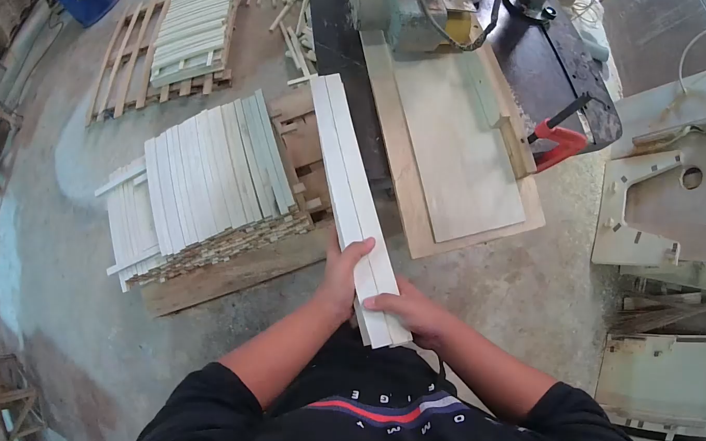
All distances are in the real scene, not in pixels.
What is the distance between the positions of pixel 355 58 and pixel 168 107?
50.00 inches

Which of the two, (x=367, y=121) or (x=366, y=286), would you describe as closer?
(x=366, y=286)

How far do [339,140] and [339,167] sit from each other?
1.75 inches

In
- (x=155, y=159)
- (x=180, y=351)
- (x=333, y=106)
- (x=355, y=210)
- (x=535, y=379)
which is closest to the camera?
(x=535, y=379)

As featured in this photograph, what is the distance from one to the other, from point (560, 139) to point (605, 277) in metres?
1.280

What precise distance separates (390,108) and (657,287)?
164.4 centimetres

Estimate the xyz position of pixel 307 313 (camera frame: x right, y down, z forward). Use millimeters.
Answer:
(-57, 111, 374)

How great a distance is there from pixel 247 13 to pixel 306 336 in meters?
1.802

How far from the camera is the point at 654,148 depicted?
1.005 meters

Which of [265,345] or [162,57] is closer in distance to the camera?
[265,345]

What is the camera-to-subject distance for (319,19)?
61.9cm

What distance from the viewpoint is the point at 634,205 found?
1.106m

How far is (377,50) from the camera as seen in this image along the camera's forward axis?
22.97 inches

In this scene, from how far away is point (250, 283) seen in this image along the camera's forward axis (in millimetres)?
1169

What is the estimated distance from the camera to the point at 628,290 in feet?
3.900

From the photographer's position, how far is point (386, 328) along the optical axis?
0.381m

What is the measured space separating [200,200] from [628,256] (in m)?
1.716

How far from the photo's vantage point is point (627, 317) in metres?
1.109

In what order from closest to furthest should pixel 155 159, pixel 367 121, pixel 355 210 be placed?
pixel 355 210
pixel 367 121
pixel 155 159

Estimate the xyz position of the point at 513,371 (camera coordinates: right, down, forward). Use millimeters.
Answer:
(184, 185, 318)

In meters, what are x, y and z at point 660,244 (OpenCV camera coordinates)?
(1.323, 0.135, 0.914)

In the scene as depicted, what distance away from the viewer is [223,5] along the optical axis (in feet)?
4.105
